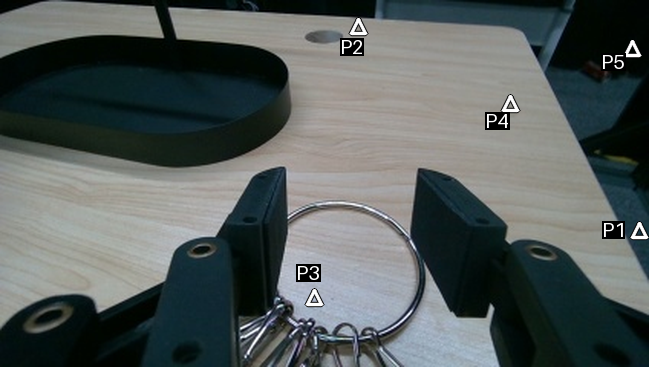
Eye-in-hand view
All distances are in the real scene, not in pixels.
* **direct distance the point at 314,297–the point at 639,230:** 125.2 cm.
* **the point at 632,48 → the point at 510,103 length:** 200.6 cm.
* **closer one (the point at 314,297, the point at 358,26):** The point at 314,297.
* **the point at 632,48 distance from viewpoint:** 164.3 cm.
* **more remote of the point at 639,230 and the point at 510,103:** The point at 639,230.
